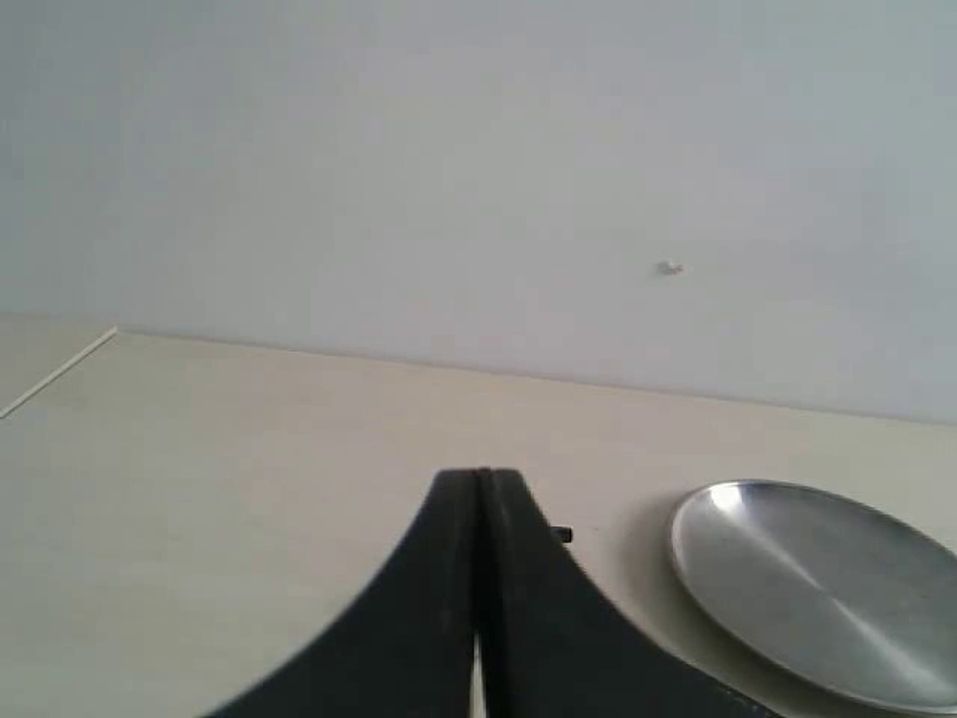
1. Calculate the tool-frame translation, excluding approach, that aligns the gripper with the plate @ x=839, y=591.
Right by 224 mm, down by 244 mm
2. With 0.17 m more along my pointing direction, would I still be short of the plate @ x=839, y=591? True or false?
True
